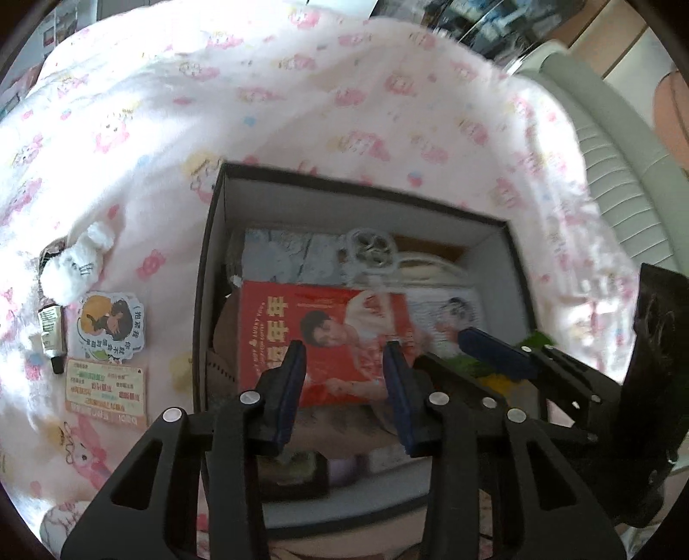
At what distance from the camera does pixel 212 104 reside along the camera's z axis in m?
0.271

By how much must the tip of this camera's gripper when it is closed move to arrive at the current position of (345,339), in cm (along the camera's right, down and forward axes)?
(0.2, 0.7, 5.5)

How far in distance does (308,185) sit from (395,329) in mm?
130

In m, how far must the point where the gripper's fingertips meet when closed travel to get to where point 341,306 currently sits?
0.069

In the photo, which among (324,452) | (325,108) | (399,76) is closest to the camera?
(324,452)

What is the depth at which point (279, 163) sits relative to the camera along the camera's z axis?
281mm

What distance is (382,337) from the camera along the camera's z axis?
7.79 inches

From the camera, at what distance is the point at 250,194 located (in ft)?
0.595

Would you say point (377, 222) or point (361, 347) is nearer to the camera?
point (361, 347)

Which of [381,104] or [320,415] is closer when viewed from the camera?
[320,415]

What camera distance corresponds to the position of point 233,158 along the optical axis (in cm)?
25.8

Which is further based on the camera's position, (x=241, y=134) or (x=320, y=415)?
(x=241, y=134)

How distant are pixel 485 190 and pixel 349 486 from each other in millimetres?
514

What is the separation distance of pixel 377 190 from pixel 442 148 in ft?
1.156

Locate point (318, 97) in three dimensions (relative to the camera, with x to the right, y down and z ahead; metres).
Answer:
(-0.042, -0.321, 0.379)

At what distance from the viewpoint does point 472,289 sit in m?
0.289

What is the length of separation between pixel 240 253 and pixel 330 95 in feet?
1.231

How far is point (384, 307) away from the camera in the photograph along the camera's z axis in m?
0.212

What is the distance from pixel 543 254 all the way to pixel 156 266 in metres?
0.579

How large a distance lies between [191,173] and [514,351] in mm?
329

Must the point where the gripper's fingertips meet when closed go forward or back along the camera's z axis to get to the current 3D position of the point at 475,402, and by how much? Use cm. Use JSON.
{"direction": "back", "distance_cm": 3.3}

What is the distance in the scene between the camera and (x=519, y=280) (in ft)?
0.788

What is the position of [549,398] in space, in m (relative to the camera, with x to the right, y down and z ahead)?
(0.124, 0.071, 0.111)

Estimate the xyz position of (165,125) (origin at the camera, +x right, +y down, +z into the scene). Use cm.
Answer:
(-22.2, -19.5, 23.1)

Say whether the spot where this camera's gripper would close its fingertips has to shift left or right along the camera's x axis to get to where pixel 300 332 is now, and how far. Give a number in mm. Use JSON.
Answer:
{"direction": "left", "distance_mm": 29}

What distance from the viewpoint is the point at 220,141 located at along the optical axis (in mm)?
256

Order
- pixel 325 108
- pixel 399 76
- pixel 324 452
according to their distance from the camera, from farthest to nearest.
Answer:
pixel 399 76, pixel 325 108, pixel 324 452
